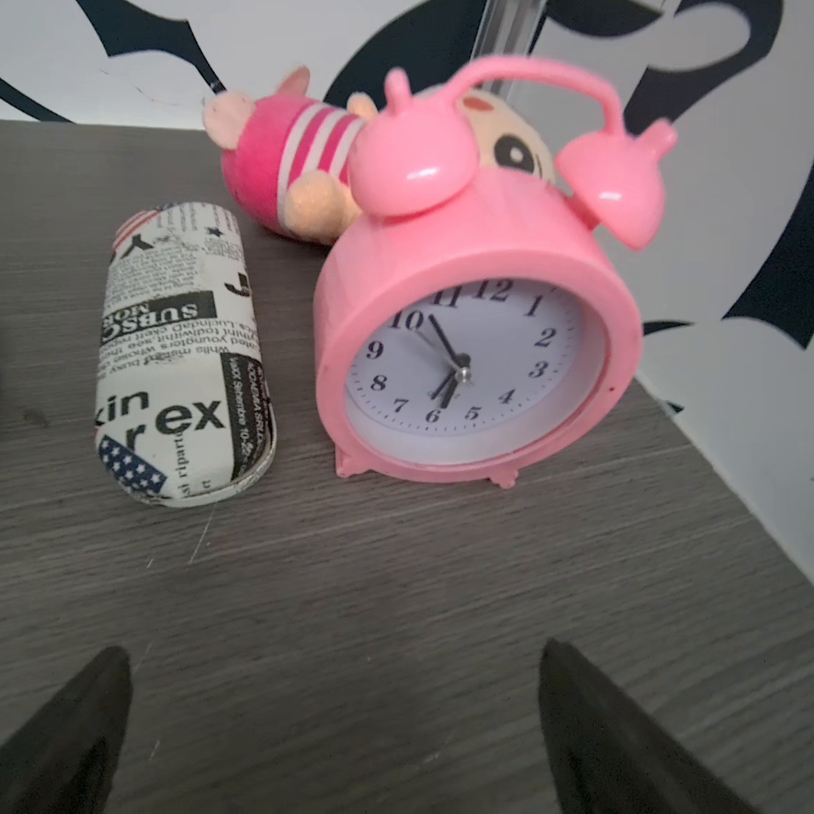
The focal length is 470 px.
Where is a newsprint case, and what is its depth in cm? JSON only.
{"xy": [180, 357], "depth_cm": 16.5}
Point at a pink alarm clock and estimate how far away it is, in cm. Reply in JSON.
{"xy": [469, 350], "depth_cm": 15.5}
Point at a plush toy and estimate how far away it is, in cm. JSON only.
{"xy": [286, 160], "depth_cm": 23.5}
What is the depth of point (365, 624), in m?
0.154
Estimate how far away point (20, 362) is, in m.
0.198
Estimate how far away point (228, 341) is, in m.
0.174
